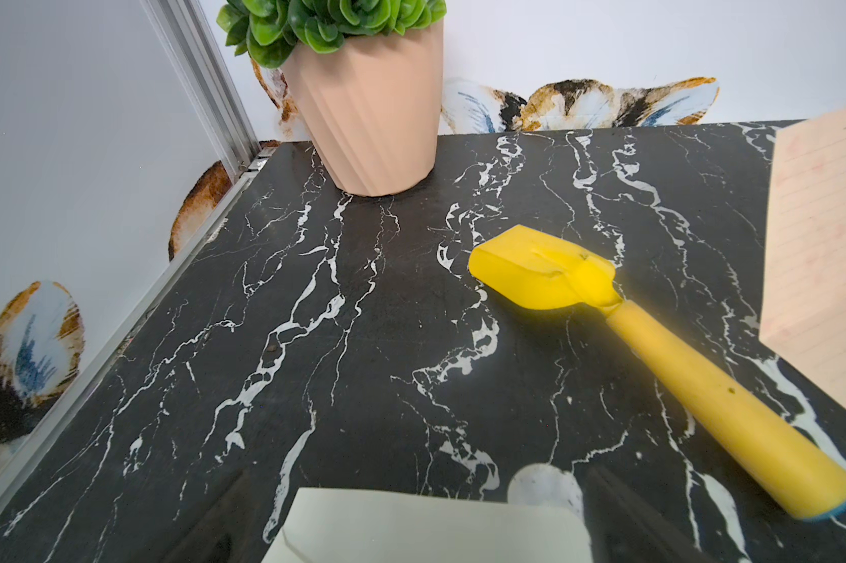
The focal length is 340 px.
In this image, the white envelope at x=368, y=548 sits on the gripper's left.
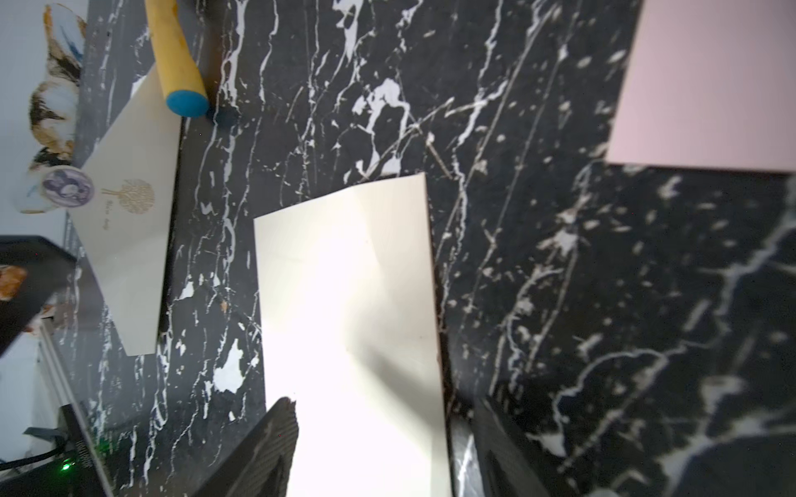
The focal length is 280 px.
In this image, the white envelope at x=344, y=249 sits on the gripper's left.
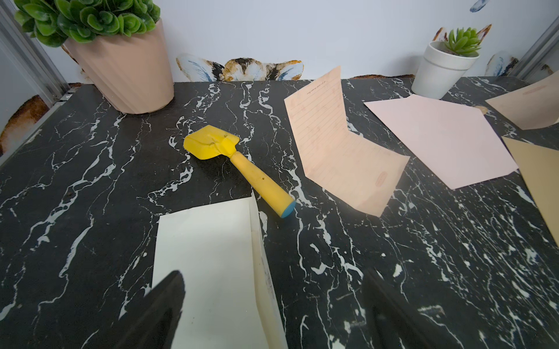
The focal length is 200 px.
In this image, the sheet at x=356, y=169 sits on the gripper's right.
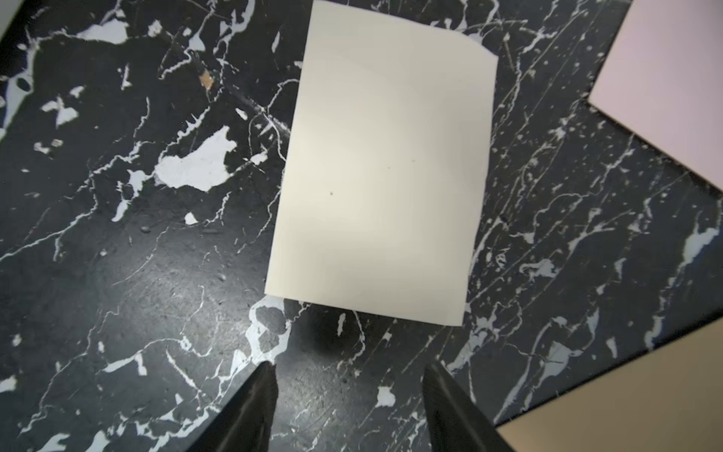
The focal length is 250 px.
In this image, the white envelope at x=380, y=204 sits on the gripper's right.
